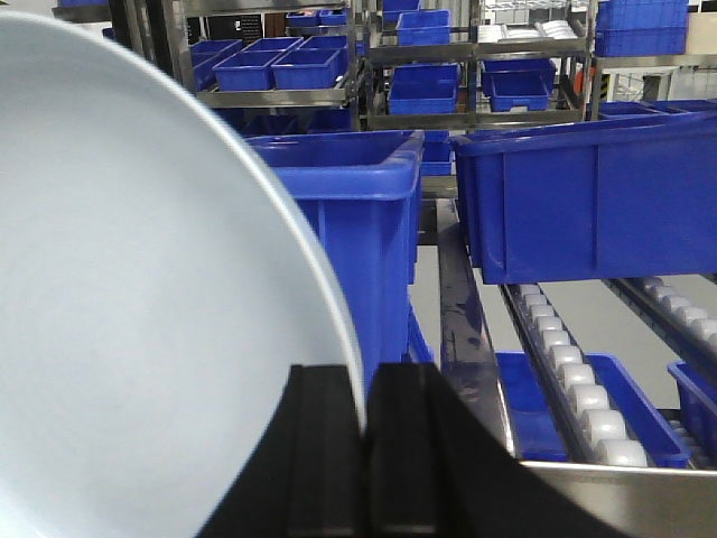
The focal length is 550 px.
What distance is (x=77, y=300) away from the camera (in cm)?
16.8

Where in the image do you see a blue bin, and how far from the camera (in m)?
[337,214], 0.300 m

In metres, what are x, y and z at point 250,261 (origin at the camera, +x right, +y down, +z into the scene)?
(-0.028, 0.003, 0.147)

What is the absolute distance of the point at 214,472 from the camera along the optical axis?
0.522 feet

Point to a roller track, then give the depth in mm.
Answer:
(571,382), 468 mm

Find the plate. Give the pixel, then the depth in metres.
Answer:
(147,304), 0.163 metres

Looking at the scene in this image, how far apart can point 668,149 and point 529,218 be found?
0.527ft

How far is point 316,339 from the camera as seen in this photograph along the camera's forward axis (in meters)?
0.14

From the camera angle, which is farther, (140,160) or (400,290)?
(400,290)

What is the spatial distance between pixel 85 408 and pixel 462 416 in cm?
12.8

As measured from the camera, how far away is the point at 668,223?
2.107ft

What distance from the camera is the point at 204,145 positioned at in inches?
5.37

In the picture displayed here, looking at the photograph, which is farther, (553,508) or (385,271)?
(385,271)

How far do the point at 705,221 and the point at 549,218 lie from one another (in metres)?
0.17

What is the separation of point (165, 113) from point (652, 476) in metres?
0.31

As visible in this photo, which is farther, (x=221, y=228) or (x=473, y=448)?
(x=221, y=228)

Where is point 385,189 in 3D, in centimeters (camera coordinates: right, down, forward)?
(1.7, -3.3, 30.9)

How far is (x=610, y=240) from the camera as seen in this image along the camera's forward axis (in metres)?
0.65

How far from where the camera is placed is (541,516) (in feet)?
0.23

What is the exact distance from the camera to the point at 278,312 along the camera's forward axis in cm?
14.7
